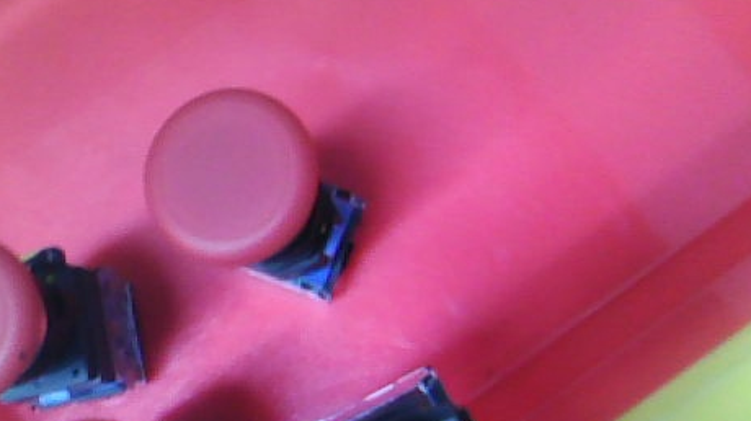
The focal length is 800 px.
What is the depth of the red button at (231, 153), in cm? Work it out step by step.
True size ~ 3.7 cm
Opposite edges: (231, 90), (231, 261)
Size in the image = 261 - 90 = 171 px
Depth = focal length * true size / size in the image = 800 * 3.7 / 171 = 17.3 cm
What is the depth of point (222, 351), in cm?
24.6
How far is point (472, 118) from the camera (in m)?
0.24
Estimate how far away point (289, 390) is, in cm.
24.2
